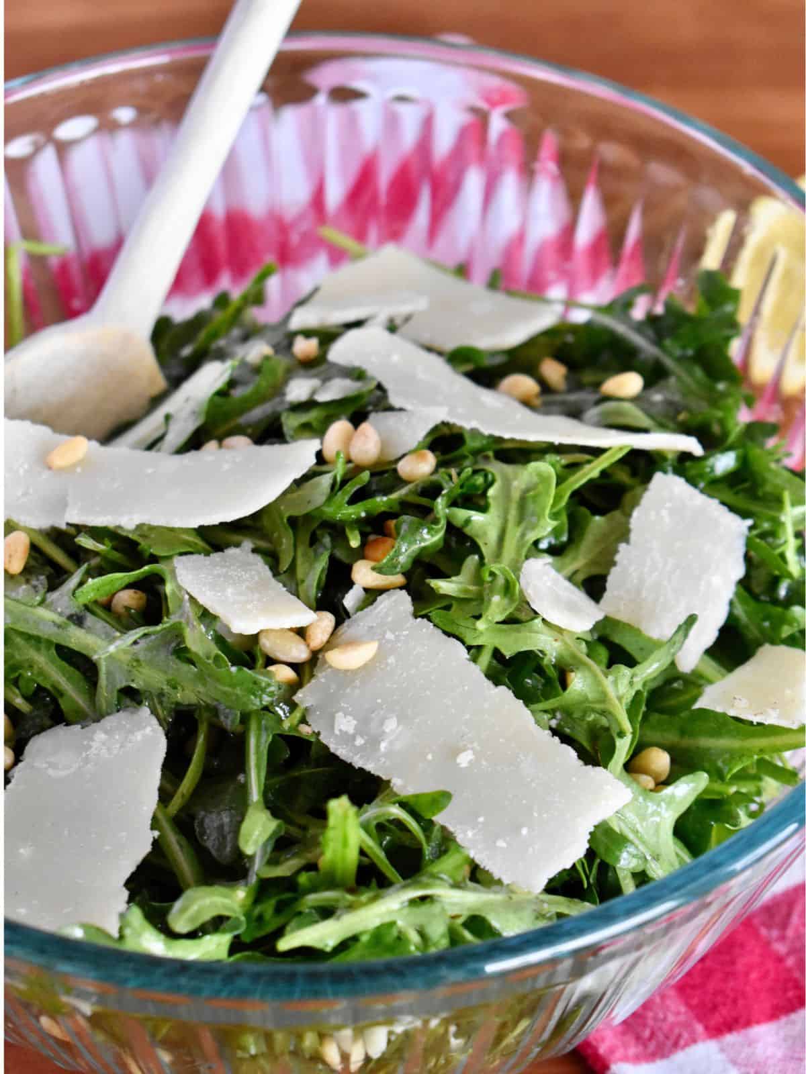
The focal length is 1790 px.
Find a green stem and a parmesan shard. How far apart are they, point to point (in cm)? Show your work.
Green stem: at (191, 769), depth ≈ 41.1 cm
Parmesan shard: at (476, 402), depth ≈ 46.6 cm
Difference across the image ≈ 11.1 cm
Depth difference = 46.6 − 41.1 = 5.5 cm
Total distance = √(difference across the image² + depth difference²) = √(11.1² + 5.5²) = 12.4 cm
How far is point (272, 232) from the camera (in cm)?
61.5
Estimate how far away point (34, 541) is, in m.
0.446
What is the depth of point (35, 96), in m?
0.555
